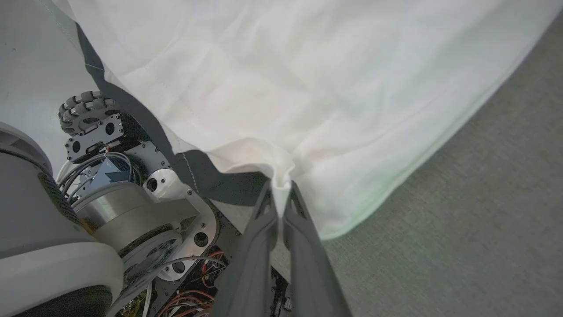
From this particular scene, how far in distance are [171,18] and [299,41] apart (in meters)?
0.12

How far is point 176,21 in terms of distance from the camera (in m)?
0.19

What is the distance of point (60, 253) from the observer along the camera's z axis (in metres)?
0.15

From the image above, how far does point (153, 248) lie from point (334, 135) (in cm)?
37.8

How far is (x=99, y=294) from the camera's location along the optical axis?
0.20m

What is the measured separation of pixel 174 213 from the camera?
1.271ft

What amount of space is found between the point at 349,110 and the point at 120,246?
1.219 feet

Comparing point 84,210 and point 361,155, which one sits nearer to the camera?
point 361,155

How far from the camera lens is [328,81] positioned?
14.7 centimetres

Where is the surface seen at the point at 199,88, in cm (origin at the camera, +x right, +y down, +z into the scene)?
(-6.7, -5.9, 18.0)

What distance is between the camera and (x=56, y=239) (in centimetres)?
15.8

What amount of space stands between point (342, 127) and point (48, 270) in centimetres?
22.8

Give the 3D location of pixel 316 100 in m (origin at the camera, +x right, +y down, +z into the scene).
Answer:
(0.026, -0.041, 0.151)

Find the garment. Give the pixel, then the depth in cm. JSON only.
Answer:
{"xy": [286, 97], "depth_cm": 15.9}

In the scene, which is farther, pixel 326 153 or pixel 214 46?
pixel 214 46

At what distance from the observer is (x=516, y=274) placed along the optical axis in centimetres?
11.0

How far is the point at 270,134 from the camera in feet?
0.52
